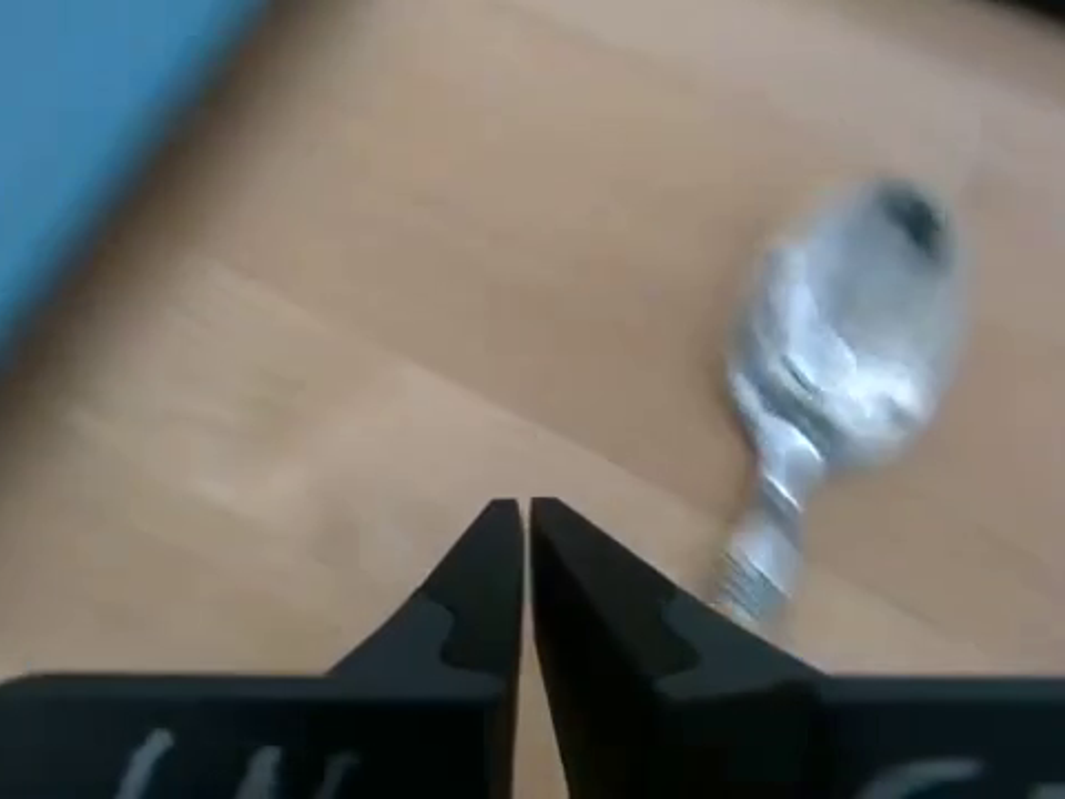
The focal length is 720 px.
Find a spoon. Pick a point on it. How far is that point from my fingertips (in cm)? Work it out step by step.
Where the fingertips would meet: at (520, 525), depth ~ 10.9 cm
Spoon: at (850, 322), depth ~ 15.6 cm
Ahead = object depth - fingertip depth = 15.6 - 10.9 = 4.7 cm
Right of the fingertips ~ 7.7 cm
Down from the fingertips ~ -3.6 cm
Straight-line distance = sqrt(ahead**2 + right**2 + down**2) = sqrt(4.7**2 + 7.7**2 + (-3.6)**2) = 9.7 cm
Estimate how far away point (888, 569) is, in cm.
14.9
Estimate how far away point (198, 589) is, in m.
0.15
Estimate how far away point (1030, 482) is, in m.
0.15
